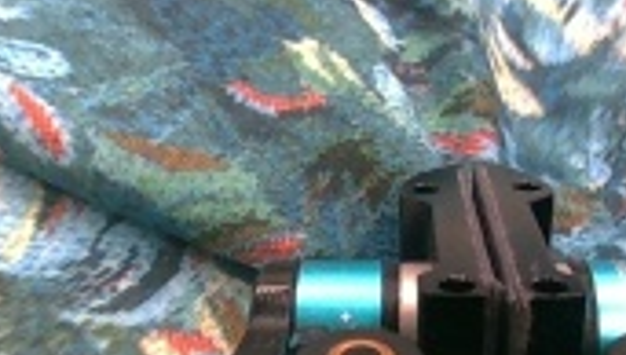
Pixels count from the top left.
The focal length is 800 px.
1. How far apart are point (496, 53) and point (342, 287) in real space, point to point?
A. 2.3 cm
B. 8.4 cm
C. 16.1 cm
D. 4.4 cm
B. 8.4 cm
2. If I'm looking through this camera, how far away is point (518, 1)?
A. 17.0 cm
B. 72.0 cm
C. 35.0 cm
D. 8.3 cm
A. 17.0 cm
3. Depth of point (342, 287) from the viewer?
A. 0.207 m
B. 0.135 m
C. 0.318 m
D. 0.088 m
D. 0.088 m
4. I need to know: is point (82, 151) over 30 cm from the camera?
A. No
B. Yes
A. No
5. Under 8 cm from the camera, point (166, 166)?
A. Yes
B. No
B. No
